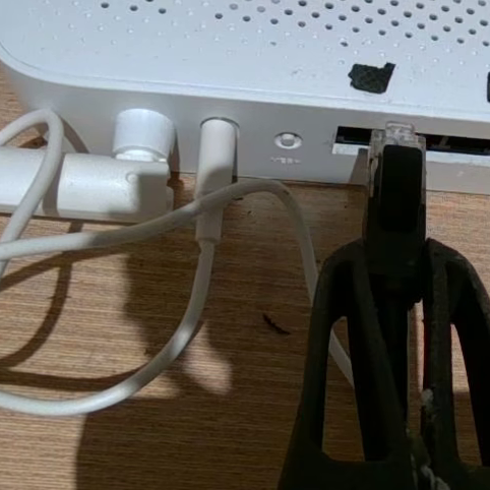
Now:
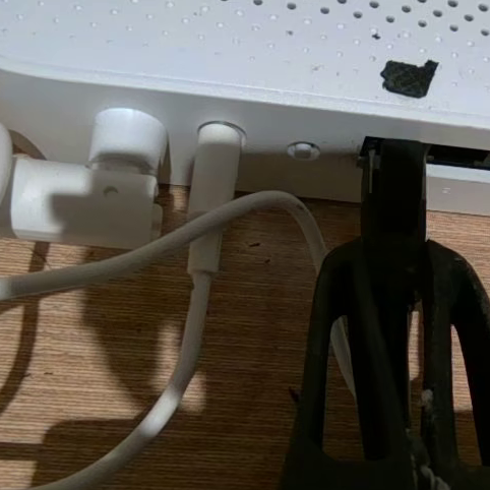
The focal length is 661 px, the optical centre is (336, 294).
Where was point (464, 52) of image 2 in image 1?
[417, 55]
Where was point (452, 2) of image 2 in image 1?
[407, 13]
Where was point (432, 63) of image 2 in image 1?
[390, 65]
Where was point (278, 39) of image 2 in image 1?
[263, 48]
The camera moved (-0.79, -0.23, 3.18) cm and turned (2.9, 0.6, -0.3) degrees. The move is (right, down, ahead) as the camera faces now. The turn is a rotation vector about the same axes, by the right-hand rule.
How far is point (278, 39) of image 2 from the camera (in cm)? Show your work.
In image 1: (263, 48)
Lens distortion: small
Corrected for the turn = (263, 48) rotated by (-2.9, -0.6, 0.3) degrees = (258, 85)
Parallax in y = 85 - 39 = 46 px
Pixels from centre = 85 - 294 = -209 px
Depth = (focal length · move down - pixels from centre · move ahead) / parallax = (661 · (-0.23) - (-209) · 3.18) / 46 = (-152.03 - (-664.62)) / 46 = 512.59 / 46 = 11.1 cm
